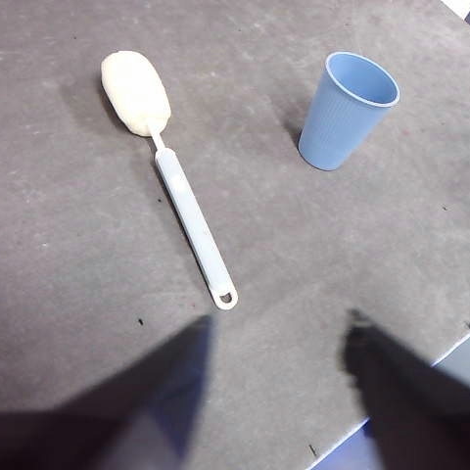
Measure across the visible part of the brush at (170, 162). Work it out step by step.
Real size ≈ 25.5 cm
Edge pixels: (116, 53), (237, 295)
Size in pixels = sqrt((237 - 116)^2 + (295 - 53)^2) = 271 px
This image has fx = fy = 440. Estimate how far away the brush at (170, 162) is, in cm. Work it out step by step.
Depth = focal length * real size / size in pixels = 440 * 25.5 / 271 = 41.4 cm
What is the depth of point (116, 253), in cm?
36.2
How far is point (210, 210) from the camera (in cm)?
42.2
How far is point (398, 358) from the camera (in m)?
0.100
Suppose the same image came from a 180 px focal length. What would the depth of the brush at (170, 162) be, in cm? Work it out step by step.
Depth = focal length * real size / size in pixels = 180 * 25.5 / 271 = 16.9 cm
